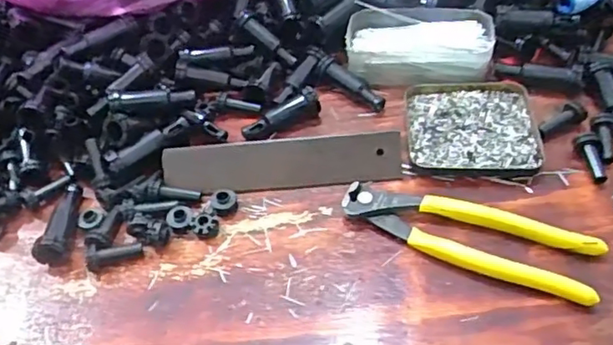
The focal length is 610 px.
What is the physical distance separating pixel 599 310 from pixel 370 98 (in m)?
0.228

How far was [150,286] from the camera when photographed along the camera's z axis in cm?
40.3

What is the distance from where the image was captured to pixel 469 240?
0.408 m

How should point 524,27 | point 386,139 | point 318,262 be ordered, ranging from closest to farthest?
1. point 318,262
2. point 386,139
3. point 524,27

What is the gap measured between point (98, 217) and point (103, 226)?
0.034 feet

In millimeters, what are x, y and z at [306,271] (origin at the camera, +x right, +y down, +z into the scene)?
(0, 65, 401)

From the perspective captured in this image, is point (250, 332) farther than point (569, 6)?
No

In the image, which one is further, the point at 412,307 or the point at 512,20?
the point at 512,20

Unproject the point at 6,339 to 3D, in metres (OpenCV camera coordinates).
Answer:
(-0.192, 0.107, 0.386)

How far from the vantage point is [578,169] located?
1.439 ft

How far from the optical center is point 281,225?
0.429 m

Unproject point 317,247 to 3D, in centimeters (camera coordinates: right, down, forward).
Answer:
(0.8, 5.1, 41.1)

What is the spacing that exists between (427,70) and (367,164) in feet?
0.365

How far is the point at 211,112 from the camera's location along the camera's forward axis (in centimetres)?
50.5

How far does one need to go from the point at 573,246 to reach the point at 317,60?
0.832 feet

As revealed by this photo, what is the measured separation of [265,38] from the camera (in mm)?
524

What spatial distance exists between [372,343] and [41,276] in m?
0.230

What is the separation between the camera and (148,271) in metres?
0.411

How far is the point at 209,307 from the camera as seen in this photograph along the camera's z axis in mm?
389

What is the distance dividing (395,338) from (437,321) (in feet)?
0.092

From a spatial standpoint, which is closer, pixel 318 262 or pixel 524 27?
pixel 318 262

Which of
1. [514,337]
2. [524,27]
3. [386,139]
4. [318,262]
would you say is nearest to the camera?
[514,337]

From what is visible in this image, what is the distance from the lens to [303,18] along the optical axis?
530mm
